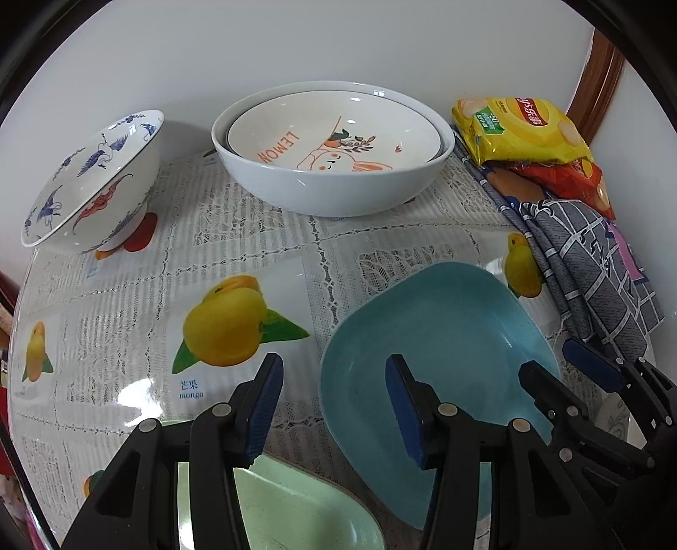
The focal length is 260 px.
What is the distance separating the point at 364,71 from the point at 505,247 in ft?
0.828

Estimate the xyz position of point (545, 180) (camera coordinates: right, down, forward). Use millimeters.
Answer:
(273, -147, 230)

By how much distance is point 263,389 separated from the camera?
3.38 inches

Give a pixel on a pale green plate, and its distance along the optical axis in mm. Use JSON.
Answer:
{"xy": [295, 508], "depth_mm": 98}

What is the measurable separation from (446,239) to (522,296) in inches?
3.28

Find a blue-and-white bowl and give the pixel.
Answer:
(93,186)

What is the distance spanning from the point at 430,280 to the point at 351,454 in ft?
0.359

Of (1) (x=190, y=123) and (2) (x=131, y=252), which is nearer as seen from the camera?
(2) (x=131, y=252)

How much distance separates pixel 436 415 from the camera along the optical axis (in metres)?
0.075

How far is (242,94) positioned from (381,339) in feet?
0.955

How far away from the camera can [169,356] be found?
139 mm

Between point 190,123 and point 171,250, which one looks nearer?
point 171,250

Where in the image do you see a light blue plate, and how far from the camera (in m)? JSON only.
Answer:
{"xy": [444, 330], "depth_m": 0.155}

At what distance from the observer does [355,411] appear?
0.421ft

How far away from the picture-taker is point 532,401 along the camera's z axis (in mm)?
130

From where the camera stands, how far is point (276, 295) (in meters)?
0.160

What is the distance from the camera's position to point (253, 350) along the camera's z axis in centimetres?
14.6

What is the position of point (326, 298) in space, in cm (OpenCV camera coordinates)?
(-0.5, 0.2, 16.4)

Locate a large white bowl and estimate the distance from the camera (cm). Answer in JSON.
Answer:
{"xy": [334, 186], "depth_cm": 13.9}

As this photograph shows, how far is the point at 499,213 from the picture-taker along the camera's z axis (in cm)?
22.3

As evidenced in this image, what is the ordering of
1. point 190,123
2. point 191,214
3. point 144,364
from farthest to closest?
1. point 190,123
2. point 191,214
3. point 144,364
